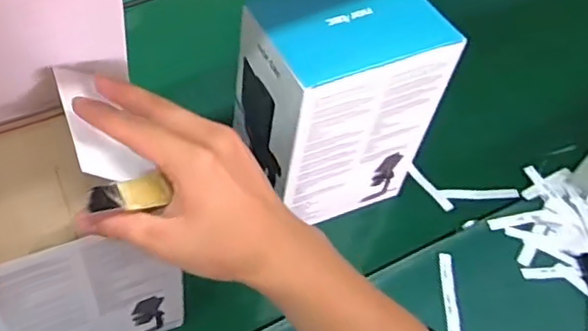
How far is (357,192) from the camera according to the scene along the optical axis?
0.672 metres

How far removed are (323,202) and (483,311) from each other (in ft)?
0.573

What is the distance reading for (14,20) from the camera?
1.183ft

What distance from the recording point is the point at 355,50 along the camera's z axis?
1.800ft

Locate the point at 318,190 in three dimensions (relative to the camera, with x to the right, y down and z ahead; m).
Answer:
(0.018, 0.022, 0.608)

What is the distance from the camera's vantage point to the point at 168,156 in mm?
348

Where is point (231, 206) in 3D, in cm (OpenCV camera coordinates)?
(-4.0, 2.4, 36.5)

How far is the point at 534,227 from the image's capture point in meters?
0.706

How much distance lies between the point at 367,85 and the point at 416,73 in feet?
0.160

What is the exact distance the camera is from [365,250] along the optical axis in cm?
76.2

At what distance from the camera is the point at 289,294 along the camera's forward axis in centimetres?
38.8

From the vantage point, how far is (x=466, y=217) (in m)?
0.725

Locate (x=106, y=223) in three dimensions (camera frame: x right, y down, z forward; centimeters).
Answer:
(-11.3, 3.4, 34.9)

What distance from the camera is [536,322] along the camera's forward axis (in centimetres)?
64.9
